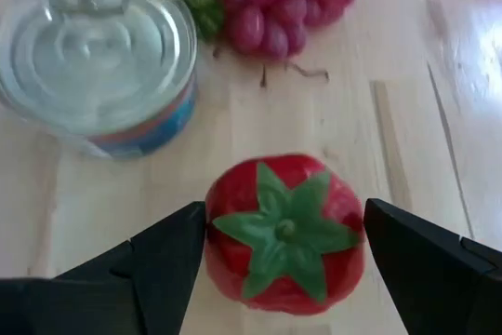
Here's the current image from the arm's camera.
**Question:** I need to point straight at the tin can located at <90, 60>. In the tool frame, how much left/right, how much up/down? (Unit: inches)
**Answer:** 3.4 in left, 2.1 in up.

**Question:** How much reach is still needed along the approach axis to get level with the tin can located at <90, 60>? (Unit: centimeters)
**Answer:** About 4.3 cm.

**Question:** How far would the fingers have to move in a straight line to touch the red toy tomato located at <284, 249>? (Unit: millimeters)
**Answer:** About 14 mm.

